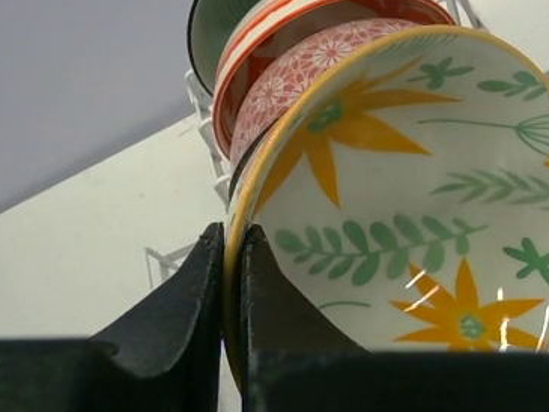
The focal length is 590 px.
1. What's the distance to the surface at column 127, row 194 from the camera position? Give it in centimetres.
About 65.9 cm from the camera.
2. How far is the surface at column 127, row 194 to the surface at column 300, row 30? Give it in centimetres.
About 47.3 cm apart.
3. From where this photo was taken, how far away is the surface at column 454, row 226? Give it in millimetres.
Its depth is about 198 mm.
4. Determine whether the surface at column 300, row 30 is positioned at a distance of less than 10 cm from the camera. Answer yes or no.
No.
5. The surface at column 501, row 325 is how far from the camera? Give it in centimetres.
About 19.1 cm from the camera.
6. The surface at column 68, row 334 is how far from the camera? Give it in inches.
Roughly 24.0 in from the viewpoint.
